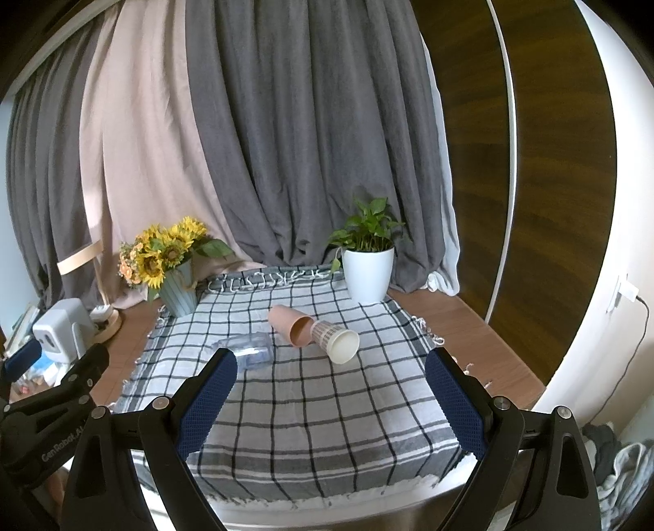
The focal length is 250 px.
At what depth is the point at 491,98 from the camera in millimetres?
369

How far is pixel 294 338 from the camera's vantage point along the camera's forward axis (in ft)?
1.757

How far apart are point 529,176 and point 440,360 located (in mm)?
489

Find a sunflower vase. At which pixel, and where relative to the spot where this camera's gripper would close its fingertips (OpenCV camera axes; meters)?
[172, 266], offset (-0.382, -0.072, 0.392)

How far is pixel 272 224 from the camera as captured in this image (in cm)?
72.8

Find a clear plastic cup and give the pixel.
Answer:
(249, 347)

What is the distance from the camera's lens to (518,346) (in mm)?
438

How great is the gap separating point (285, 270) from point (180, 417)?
2.446 feet

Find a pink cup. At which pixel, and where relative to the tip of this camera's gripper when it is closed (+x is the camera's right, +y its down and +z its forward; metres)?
[291, 325], offset (-0.080, 0.054, 0.373)

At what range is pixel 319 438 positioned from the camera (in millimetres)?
333

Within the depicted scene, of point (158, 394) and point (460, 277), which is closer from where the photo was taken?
point (158, 394)

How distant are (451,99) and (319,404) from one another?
2.611ft

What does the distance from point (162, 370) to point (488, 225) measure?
0.829m

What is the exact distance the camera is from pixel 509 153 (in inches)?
15.09

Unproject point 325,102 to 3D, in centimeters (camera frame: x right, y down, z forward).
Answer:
(-1.3, -50.2, 58.3)

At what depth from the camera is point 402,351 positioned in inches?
19.64

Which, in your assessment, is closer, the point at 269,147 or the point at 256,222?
the point at 269,147

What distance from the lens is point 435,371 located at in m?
0.098

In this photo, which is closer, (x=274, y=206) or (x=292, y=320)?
(x=292, y=320)

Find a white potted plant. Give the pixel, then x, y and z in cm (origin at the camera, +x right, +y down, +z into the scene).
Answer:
(368, 266), at (9.2, -3.6, 60.9)

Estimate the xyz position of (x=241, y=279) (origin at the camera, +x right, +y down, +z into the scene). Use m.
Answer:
(-0.286, -0.005, 0.775)

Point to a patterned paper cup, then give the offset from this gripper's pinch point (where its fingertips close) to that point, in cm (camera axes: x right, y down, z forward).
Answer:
[337,340], offset (1.3, 7.9, 35.0)
